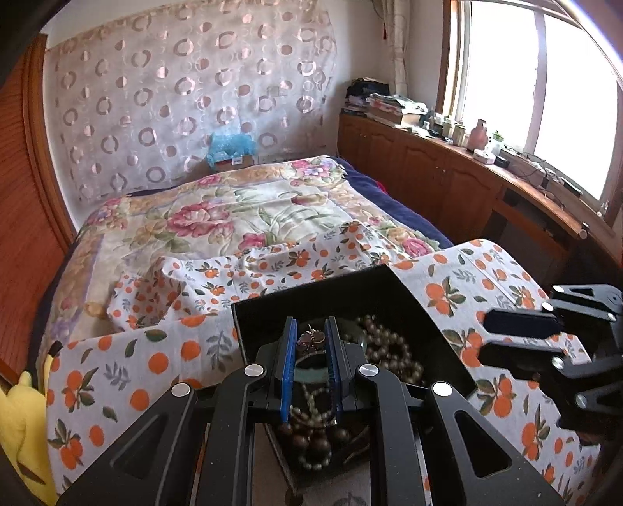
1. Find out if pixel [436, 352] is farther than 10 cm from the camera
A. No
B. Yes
B.
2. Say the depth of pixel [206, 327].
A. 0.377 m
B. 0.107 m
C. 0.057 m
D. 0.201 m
D.
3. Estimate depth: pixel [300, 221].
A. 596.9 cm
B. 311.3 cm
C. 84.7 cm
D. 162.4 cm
C.
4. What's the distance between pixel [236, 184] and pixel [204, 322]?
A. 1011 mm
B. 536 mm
A.
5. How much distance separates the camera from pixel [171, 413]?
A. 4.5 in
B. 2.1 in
B.
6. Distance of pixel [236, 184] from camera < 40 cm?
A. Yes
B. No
B.
